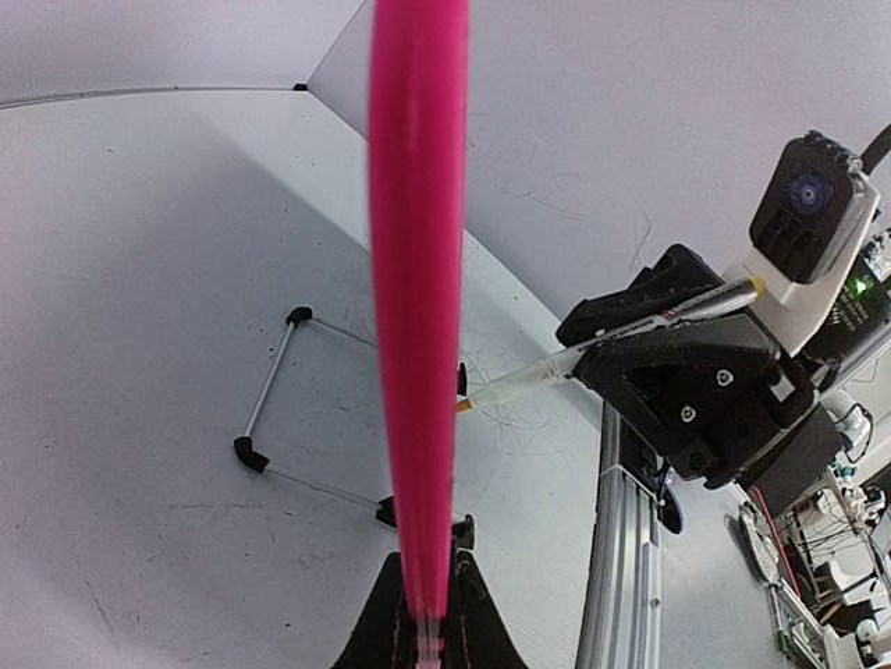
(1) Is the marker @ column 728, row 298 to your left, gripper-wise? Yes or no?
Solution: No.
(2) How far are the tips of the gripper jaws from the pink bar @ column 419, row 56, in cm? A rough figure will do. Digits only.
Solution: 10
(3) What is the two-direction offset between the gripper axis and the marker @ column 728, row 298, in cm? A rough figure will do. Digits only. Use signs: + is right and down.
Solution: [12, -3]
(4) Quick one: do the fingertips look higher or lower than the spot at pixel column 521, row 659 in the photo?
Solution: Higher.
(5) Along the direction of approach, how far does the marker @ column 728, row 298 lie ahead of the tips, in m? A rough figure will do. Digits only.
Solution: 0.09
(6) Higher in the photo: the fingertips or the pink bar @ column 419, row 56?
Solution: The pink bar @ column 419, row 56.
